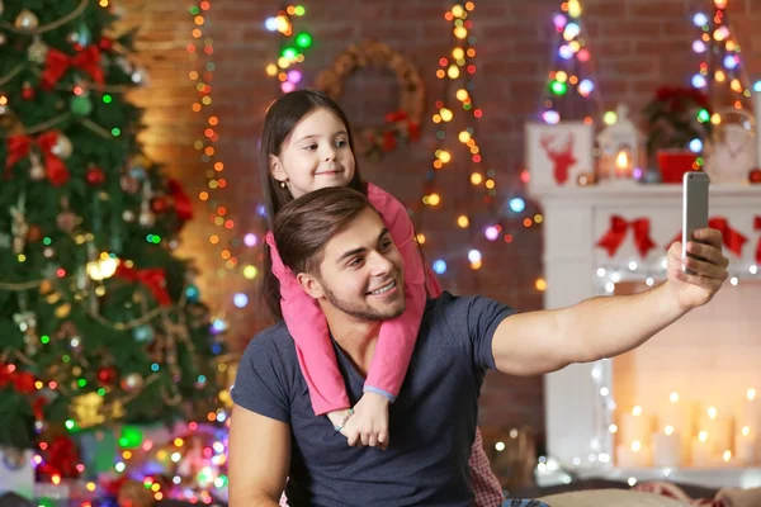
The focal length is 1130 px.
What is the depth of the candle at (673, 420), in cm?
461.3
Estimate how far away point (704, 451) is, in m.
4.508
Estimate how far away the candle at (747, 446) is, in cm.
445.3
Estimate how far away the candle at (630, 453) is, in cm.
439.8
